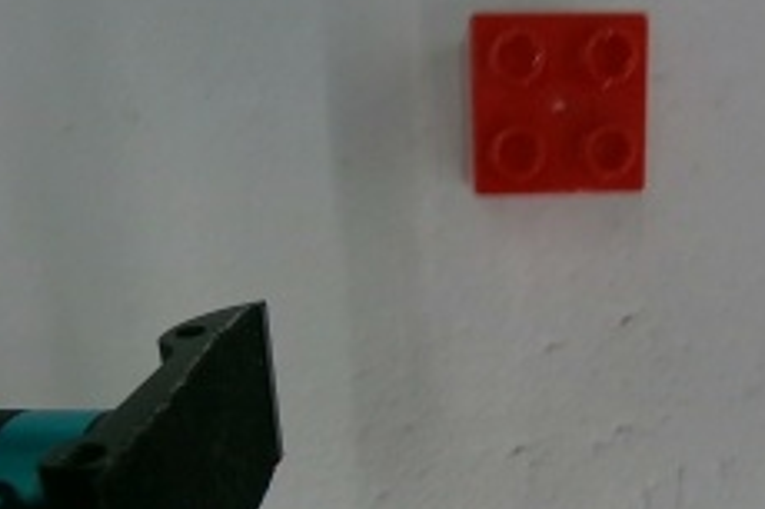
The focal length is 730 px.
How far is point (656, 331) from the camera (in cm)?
18.0
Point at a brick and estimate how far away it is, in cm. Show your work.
Pixel: (557, 101)
Edges: (558, 11), (558, 191)
Size in the image = 191 - 11 = 180 px
True size ≈ 3.2 cm
Distance from the camera = focal length · true size / size in the image = 730 · 3.2 / 180 = 13.0 cm
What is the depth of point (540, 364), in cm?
17.9
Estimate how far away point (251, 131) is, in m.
0.164
